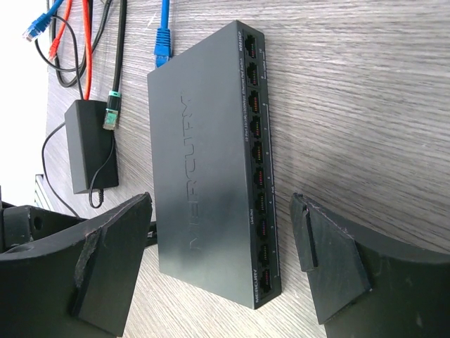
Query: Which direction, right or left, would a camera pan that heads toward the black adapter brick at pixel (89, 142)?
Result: left
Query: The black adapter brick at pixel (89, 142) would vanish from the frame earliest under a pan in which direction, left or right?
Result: right
